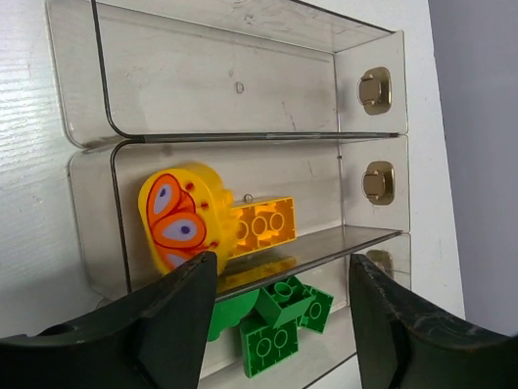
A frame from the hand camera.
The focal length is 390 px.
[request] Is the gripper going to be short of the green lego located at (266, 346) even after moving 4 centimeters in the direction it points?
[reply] Nope
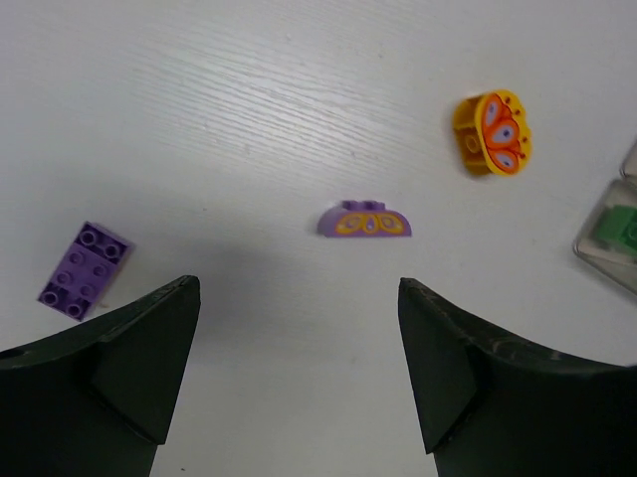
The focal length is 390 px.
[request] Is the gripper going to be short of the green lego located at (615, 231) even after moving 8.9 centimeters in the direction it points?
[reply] Yep
